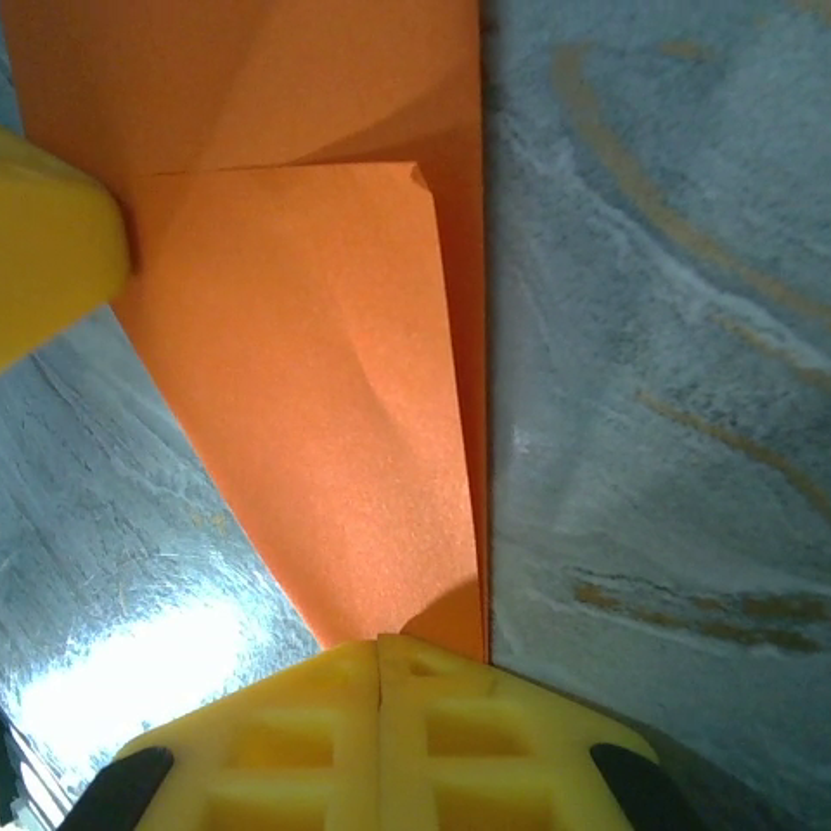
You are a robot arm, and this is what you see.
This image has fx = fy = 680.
> For alignment with the orange paper at (154, 94), what lateral step should the arm take? Measure in mm.
Around 30 mm left.
> Estimate how much forward motion is left before the fingertips come level with the orange paper at (154, 94). Measure in mm.
30 mm ahead.
> Find how much the orange paper at (154, 94) is above or below the end effector axis, per the wrist camera. Measure in mm.
A correction of 73 mm up.
